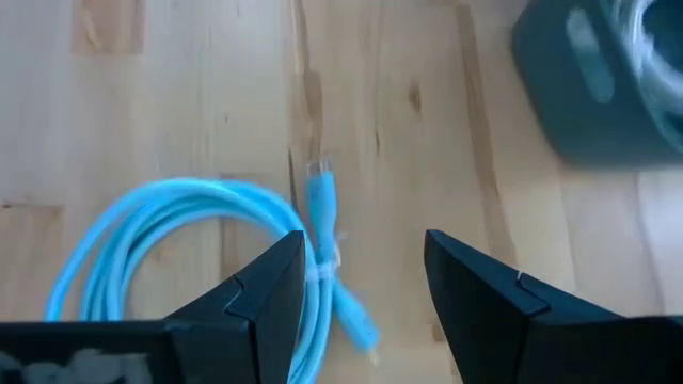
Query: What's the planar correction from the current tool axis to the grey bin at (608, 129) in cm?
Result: Go 13.5 cm right and 2.2 cm up.
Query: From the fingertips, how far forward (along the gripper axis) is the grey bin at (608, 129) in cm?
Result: Approx. 9.0 cm.
